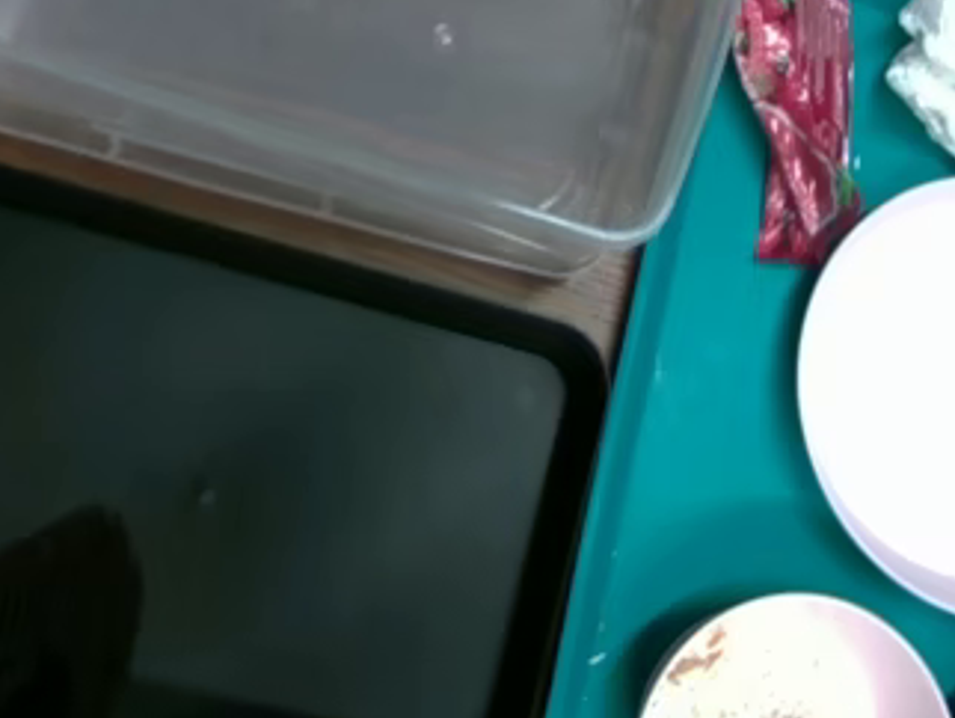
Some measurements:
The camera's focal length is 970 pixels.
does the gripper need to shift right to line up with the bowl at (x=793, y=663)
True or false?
True.
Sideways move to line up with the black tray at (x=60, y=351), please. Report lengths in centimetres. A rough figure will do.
Left by 21 centimetres.
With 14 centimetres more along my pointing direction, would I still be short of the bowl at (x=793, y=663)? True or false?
True.
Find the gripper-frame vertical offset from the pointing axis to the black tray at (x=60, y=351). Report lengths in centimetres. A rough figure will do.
Down by 13 centimetres.
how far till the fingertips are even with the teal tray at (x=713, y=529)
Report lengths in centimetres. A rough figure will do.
23 centimetres.
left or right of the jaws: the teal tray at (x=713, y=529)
Right.
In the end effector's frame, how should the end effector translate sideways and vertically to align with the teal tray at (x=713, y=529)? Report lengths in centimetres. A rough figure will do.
Right by 5 centimetres; down by 21 centimetres.
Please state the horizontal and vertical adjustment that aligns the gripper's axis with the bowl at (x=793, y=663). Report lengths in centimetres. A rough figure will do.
Right by 8 centimetres; down by 25 centimetres.
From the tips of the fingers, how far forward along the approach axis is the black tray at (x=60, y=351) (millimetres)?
234 millimetres.
